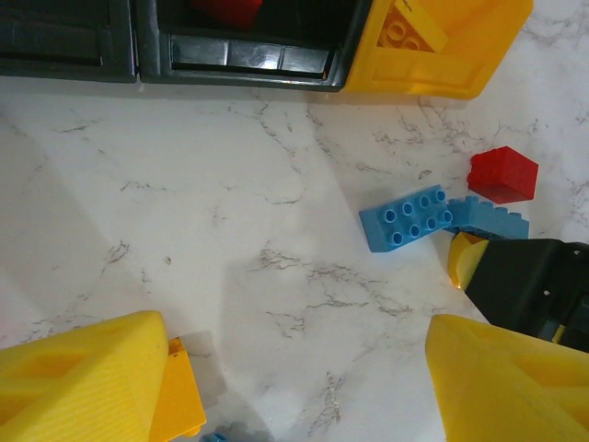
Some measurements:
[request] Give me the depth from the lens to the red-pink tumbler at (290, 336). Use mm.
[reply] I don't see a red-pink tumbler.
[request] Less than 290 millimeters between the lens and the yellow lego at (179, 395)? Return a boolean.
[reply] True
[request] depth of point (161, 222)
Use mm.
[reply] 208 millimeters.
